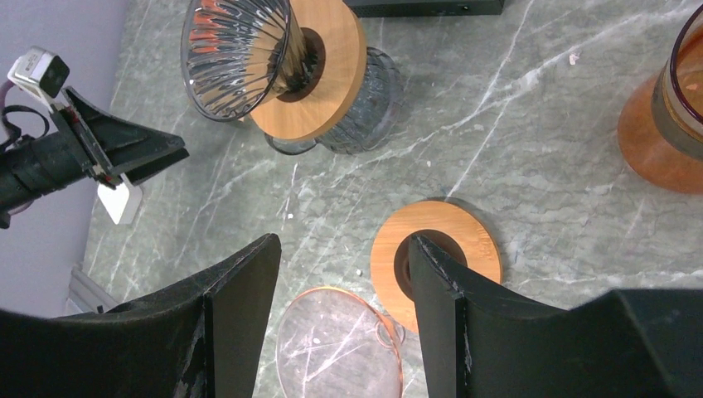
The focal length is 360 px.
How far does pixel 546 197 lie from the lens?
284mm

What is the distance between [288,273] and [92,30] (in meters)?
0.616

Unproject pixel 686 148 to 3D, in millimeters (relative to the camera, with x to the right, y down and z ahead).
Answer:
(162, -24, 175)

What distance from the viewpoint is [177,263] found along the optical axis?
0.542 m

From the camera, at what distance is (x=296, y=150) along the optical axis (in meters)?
0.423

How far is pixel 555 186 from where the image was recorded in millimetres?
282

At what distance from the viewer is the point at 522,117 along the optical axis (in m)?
0.297

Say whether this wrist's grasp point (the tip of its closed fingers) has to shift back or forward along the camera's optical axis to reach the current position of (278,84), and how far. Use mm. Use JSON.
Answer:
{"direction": "forward", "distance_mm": 84}

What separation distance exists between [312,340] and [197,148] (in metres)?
0.327

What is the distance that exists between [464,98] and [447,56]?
1.77 inches

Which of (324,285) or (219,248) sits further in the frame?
(219,248)

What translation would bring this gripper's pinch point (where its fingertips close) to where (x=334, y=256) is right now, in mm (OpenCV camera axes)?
(-20, 45, 240)

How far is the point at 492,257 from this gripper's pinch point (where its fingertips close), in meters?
0.185

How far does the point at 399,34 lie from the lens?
1.189ft

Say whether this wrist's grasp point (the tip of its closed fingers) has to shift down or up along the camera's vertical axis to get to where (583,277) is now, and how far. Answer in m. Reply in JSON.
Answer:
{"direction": "down", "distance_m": 0.041}

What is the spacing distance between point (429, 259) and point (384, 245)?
0.767ft

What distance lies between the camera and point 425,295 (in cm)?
11.2

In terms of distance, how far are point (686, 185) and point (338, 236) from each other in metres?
0.284

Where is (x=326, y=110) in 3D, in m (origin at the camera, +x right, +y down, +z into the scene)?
(-0.024, -0.065, 0.270)

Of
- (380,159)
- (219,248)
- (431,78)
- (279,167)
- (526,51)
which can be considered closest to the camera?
(526,51)

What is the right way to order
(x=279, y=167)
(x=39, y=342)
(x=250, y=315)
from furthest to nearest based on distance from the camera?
(x=279, y=167) > (x=250, y=315) > (x=39, y=342)

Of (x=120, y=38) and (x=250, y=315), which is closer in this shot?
(x=250, y=315)

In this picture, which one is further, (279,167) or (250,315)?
(279,167)

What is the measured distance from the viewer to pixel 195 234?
1.715ft

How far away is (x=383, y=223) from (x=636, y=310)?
32.7 centimetres

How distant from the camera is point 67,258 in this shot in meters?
0.717

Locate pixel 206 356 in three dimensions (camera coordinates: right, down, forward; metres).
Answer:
(-0.034, 0.035, 0.079)
